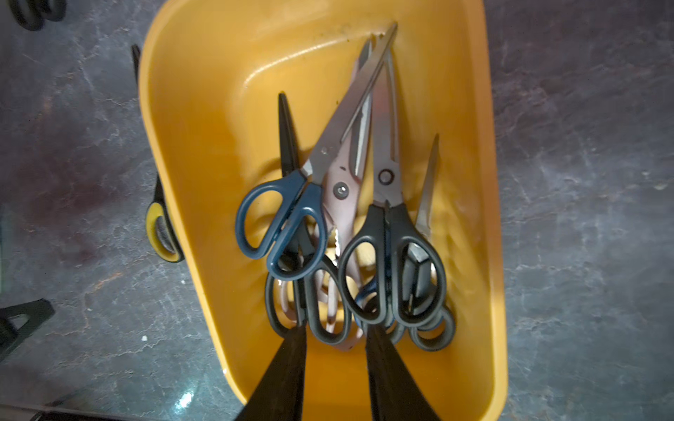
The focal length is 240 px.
The spot at pixel (547, 241) — depth? I need it in inches. No need to be exact. Reply in plain English. I'd say 6 in.
Camera-to-spot at pixel (156, 264) range? I need it in inches. No need to be exact. Reply in plain English. 10 in from the camera.
From where this photo was taken, how far away is the spot at pixel (546, 349)? I need it in inches. No need to be exact. Reply in plain English. It's roughly 7 in from the lens.
I want the one farther from the camera, the spot at pixel (253, 314) or the spot at pixel (296, 407). Reply in plain English. That's the spot at pixel (253, 314).
Using depth, how far is the spot at pixel (253, 314) from the spot at pixel (296, 407)? I need it in inches. No need to be exact. Reply in plain English. About 5 in.
Please estimate how far the spot at pixel (547, 241) lies from the spot at pixel (546, 349). I need it in inches. No need to be exact. Reply in plain English. My estimate is 3 in.
